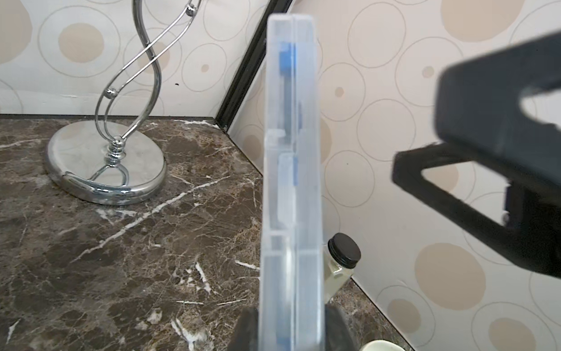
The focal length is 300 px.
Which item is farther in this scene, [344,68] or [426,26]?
[344,68]

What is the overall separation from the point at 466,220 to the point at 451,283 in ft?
1.403

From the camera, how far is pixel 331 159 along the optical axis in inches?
23.45

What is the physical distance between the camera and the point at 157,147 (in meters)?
0.467

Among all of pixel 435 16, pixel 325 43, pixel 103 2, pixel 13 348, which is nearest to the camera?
pixel 13 348

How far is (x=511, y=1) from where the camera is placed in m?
0.397

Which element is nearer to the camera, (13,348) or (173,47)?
(13,348)

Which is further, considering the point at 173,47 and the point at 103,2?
the point at 173,47

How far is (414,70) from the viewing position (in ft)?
1.588

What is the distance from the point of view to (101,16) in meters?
0.426

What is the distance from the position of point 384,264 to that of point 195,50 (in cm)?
51.8

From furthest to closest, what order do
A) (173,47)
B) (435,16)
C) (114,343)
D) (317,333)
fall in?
(173,47) > (435,16) > (114,343) > (317,333)

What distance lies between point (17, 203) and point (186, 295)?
0.199 m

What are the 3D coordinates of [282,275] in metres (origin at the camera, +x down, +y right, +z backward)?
(0.025, 0.001, -0.082)

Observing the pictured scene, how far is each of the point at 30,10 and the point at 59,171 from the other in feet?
0.642

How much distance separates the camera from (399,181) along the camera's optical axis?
15.6 cm

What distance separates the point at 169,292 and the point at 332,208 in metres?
0.355

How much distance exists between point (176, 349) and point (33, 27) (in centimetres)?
40.8

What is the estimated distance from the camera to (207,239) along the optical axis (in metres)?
0.421

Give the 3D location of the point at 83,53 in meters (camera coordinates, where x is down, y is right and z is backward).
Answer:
(-0.172, -0.293, -0.444)

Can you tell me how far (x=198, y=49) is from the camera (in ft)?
1.876

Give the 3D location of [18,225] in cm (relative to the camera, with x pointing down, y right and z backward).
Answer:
(4.6, -26.1, -31.1)

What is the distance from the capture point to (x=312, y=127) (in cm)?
9.1
